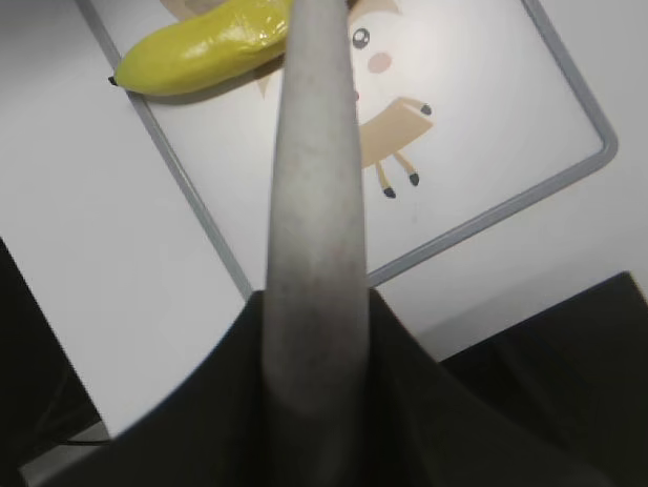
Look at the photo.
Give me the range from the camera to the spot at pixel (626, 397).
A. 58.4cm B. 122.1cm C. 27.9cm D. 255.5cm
C
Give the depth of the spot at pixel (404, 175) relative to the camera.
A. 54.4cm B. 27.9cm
B
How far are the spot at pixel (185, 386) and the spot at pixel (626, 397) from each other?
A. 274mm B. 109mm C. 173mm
A
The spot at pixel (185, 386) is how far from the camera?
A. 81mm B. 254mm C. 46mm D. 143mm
A
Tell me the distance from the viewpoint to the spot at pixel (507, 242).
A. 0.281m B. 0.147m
A
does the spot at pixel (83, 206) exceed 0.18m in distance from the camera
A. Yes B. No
A
